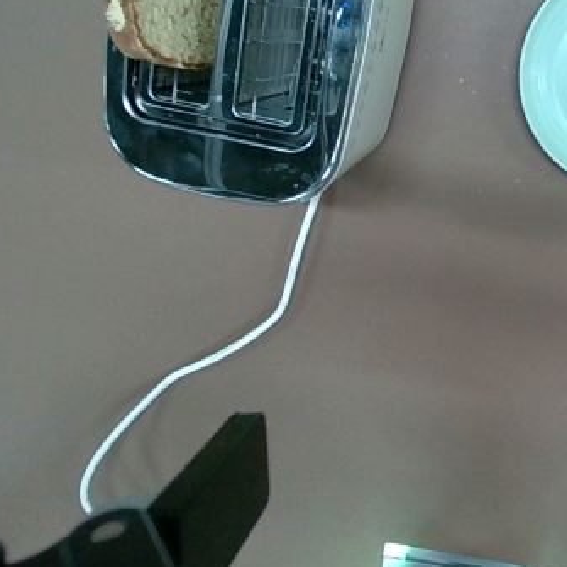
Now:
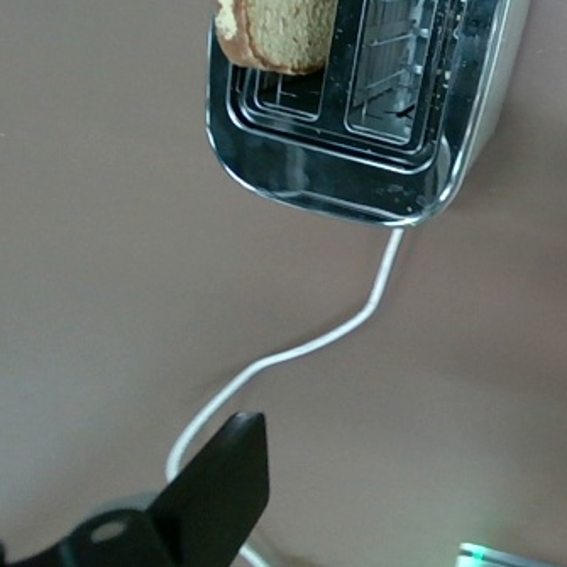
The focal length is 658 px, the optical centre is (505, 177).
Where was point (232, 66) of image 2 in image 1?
[127, 61]
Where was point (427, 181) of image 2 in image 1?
[310, 160]
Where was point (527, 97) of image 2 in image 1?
[417, 100]
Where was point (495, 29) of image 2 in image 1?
[364, 22]
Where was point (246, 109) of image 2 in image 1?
[141, 101]
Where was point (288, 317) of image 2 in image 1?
[202, 326]
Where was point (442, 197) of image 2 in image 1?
[325, 174]
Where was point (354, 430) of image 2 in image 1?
[272, 437]
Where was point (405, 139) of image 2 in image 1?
[288, 122]
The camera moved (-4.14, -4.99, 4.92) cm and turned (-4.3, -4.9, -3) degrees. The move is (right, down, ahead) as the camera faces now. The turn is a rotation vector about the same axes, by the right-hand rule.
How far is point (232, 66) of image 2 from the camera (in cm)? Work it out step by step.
In image 1: (127, 61)
Lens distortion: small
Corrected for the turn = (127, 61) rotated by (4.3, 4.9, 3) degrees = (200, -2)
Parallax in y = -2 - 66 = -68 px
Pixels from centre = -2 - 177 = -179 px
Depth = (focal length · move down - pixels from centre · move ahead) / parallax = (658 · (-4.99) - (-179) · 4.92) / (-68) = (-3283.42 - (-880.68)) / (-68) = -2402.74 / (-68) = 35.3 cm
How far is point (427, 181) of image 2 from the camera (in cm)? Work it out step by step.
In image 1: (310, 160)
Lens distortion: small
Corrected for the turn = (310, 160) rotated by (4.3, 4.9, 3) degrees = (371, 103)
Parallax in y = 103 - 181 = -78 px
Pixels from centre = 103 - 177 = -74 px
Depth = (focal length · move down - pixels from centre · move ahead) / parallax = (658 · (-4.99) - (-74) · 4.92) / (-78) = (-3283.42 - (-364.08)) / (-78) = -2919.34 / (-78) = 37.4 cm
